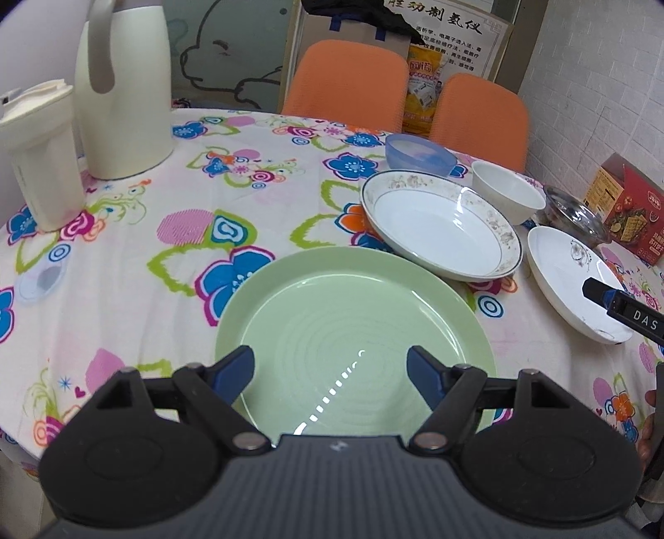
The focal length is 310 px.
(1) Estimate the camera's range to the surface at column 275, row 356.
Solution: Roughly 19 cm.
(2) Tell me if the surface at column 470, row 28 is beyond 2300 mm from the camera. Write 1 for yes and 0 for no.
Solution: 0
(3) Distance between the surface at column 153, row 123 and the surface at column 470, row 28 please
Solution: Roughly 138 cm in a straight line.
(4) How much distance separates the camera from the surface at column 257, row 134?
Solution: Close to 43 cm.
